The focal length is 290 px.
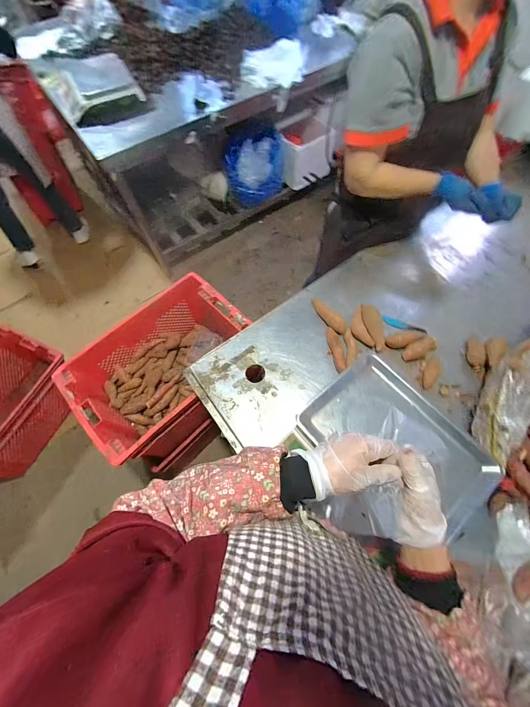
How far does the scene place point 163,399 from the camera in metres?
1.164

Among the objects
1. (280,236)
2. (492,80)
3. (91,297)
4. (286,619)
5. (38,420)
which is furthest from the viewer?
(280,236)

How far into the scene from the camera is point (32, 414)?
1.384m

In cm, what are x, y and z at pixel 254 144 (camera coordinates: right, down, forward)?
(-6.3, -120.3, 167.8)

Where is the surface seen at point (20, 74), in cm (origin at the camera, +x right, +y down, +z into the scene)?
(-132.8, -151.2, 157.8)

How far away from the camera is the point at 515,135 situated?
1.089m

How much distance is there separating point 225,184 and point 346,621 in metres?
2.059

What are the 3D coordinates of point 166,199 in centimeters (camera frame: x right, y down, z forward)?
(-57.7, -90.2, 170.7)

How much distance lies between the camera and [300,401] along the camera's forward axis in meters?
0.710

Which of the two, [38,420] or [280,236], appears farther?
[280,236]

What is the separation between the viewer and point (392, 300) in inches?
39.63

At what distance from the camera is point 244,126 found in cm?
161.9

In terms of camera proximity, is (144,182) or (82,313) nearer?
(144,182)

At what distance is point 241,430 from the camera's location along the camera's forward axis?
701mm

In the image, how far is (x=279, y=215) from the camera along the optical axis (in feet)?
6.455

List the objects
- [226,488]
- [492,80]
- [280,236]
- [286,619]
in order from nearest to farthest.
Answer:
1. [286,619]
2. [226,488]
3. [492,80]
4. [280,236]

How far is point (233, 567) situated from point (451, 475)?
537 millimetres

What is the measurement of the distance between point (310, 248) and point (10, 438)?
1.929 meters

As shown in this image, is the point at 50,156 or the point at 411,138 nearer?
the point at 411,138

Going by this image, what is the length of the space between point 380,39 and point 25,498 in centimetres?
210.4

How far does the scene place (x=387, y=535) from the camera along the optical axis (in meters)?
0.373

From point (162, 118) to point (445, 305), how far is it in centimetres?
160.9

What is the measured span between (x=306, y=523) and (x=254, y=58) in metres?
1.963
